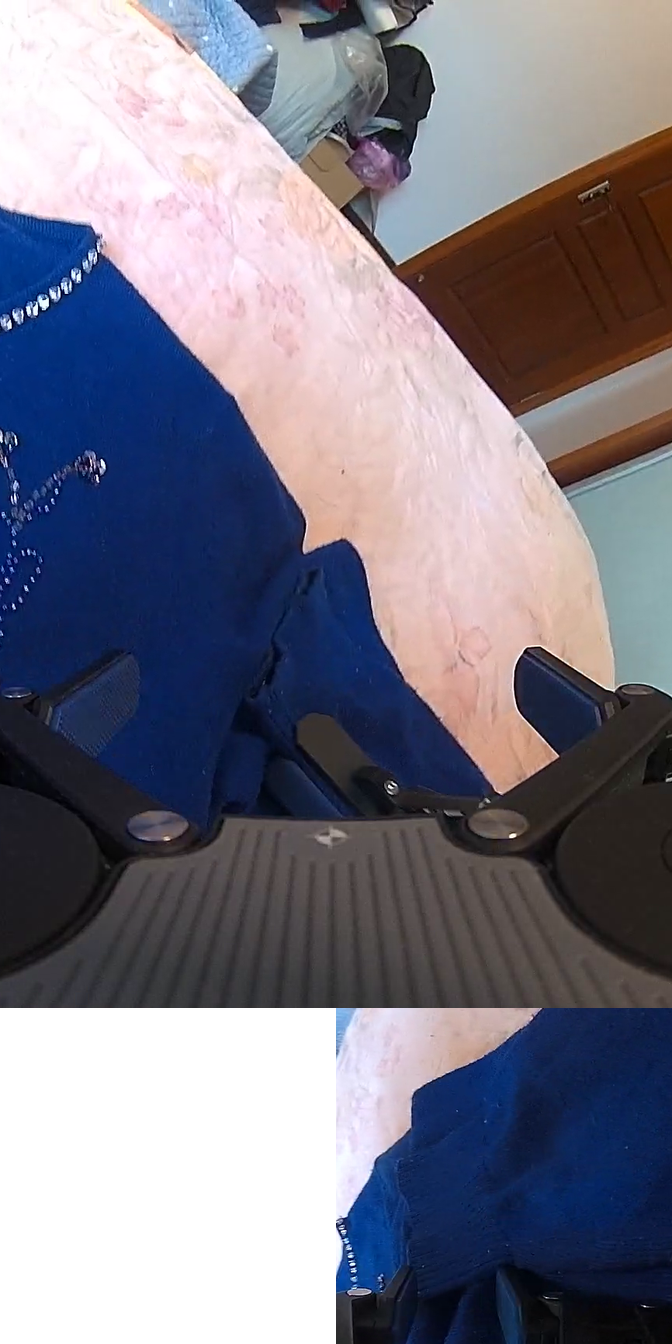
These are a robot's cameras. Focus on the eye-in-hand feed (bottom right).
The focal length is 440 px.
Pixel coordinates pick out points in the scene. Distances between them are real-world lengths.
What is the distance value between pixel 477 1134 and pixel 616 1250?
0.291ft

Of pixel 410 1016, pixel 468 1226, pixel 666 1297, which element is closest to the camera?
pixel 666 1297

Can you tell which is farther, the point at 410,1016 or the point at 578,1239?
the point at 410,1016

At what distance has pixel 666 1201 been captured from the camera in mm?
92

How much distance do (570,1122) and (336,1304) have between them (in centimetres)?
8.3

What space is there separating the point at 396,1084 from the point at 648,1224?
0.848ft

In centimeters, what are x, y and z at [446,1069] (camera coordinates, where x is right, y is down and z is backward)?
(-3.2, -6.0, -24.2)

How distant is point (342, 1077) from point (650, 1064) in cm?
44.3

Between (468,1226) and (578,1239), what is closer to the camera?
(578,1239)

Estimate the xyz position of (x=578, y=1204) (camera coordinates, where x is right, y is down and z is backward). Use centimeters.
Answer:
(1.9, 0.7, -11.4)

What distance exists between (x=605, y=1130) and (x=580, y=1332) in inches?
2.25

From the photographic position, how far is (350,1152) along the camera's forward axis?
0.395 m

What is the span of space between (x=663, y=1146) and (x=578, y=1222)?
0.030m

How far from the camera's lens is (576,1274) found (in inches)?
4.09

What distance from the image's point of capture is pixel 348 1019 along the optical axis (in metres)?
0.667

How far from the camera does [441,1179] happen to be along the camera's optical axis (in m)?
0.169

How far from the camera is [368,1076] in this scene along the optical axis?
0.381 metres

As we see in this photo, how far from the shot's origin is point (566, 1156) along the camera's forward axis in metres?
0.126

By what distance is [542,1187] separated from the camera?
0.406ft

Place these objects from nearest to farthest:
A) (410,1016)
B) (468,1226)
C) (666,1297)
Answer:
(666,1297)
(468,1226)
(410,1016)

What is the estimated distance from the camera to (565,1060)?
136mm

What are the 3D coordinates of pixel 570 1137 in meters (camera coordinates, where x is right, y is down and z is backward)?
(0.020, -0.011, -0.128)
